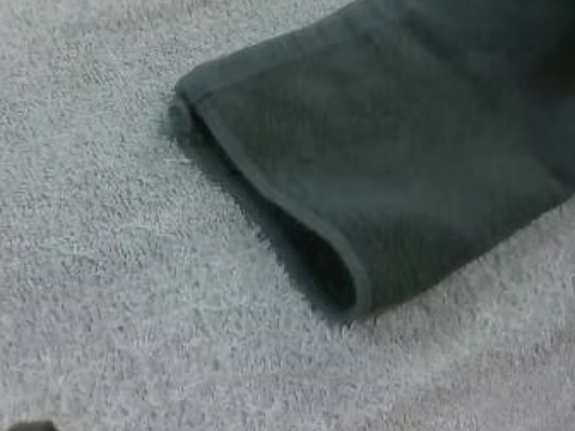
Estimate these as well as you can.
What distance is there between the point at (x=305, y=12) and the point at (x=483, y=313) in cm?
15
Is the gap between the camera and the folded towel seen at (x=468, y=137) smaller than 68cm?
Yes.
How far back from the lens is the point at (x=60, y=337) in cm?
33
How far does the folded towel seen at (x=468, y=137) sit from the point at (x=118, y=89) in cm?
14
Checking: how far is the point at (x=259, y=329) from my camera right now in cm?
35
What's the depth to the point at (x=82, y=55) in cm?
39
